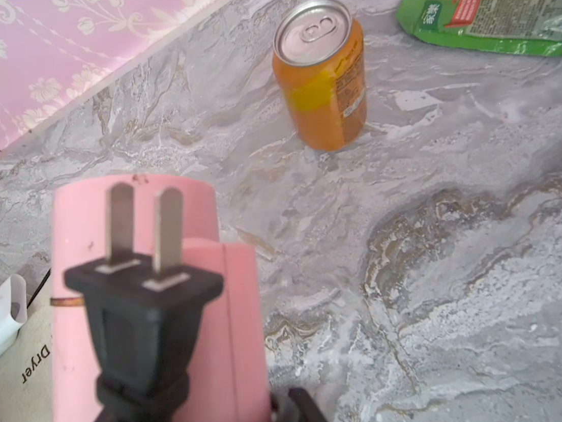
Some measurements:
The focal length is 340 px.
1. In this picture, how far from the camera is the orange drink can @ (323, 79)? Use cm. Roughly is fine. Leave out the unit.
25
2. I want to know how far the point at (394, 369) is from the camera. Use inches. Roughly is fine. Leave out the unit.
11
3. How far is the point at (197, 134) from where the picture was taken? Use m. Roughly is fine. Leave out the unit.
0.40
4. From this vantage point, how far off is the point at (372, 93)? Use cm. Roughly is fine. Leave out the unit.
36
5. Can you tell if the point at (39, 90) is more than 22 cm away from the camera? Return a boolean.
true
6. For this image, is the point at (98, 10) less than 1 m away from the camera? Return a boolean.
true
